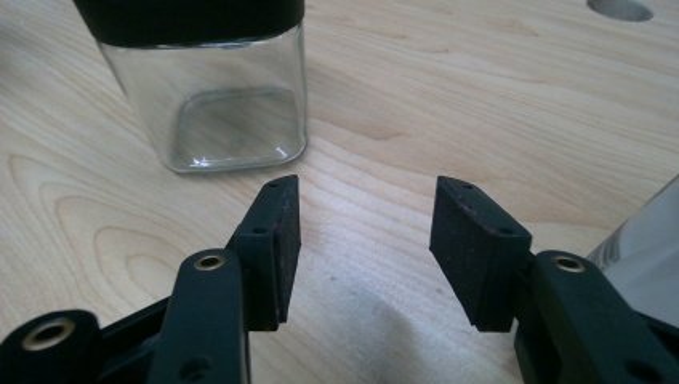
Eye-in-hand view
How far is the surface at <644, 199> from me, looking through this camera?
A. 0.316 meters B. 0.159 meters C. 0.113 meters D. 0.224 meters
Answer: B
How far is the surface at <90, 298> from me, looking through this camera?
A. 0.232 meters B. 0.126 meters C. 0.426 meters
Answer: B
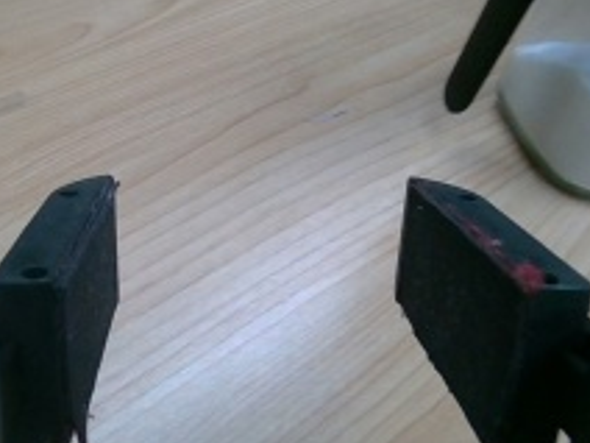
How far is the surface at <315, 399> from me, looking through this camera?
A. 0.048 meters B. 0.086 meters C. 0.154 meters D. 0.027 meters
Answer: C
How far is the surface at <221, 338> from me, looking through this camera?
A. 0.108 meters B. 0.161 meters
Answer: B
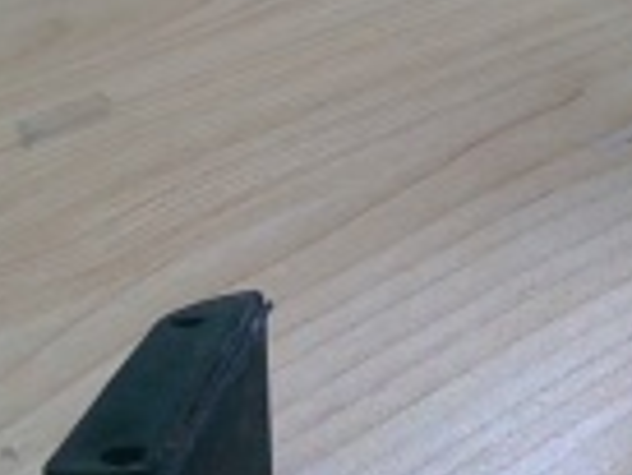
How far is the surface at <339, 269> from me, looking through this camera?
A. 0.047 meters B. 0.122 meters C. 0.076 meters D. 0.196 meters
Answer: D
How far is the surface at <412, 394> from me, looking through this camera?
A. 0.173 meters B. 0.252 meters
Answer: A
